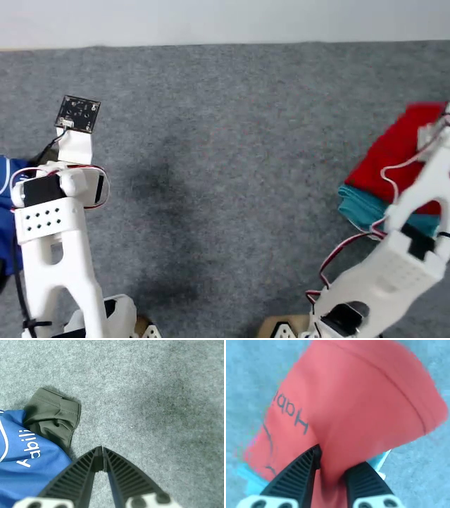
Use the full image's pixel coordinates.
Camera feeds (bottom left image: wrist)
How broad is the crumpled dark olive shirt @ x=52, y=414 in metres?
0.083 m

